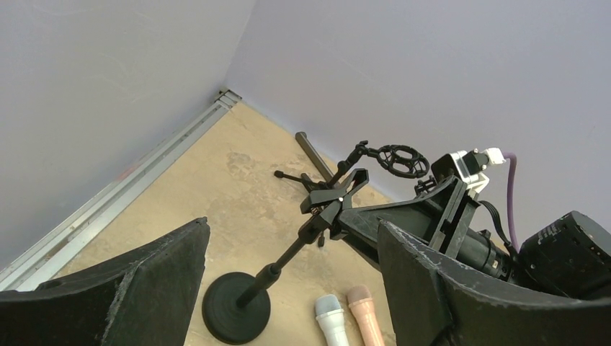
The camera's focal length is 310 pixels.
What's the range from the camera to pixel (447,251)? Use centimeters. Digits only. -> 26.0
What's the depth to pixel (550,281)? Use centimeters. Digits only. -> 25.2
How far apart, point to point, are pixel (99,24) and pixel (542,254)? Use centimeters. Digits only. -> 48.5
Compute the depth of pixel (376,203) in camera coordinates. Use centimeters. Digits only. -> 85.2
